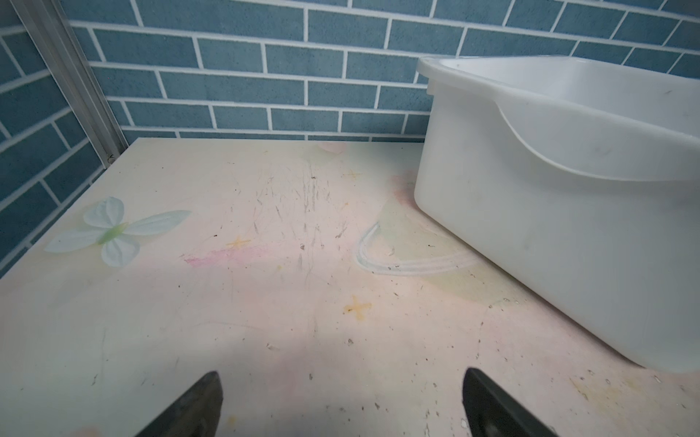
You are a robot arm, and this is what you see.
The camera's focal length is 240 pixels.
How far must you still advance to be level with the white plastic bin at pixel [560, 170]?
roughly 10.9 cm
Looking at this wrist-camera photo, should the end effector go up or down to be pointed right at the white plastic bin?
up
Would you need to slide right to line up with the white plastic bin? Return a boolean.
true
